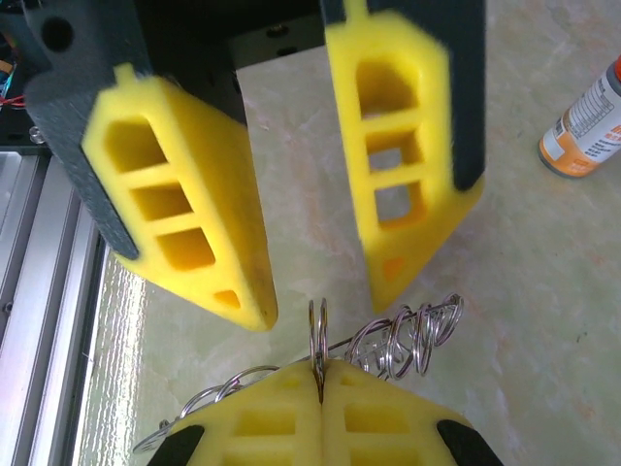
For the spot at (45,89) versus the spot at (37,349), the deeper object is the spot at (37,349).
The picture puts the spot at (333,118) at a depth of 34.1 centimeters.
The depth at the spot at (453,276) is 28.3 centimeters.
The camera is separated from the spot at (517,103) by 38.0 centimeters.
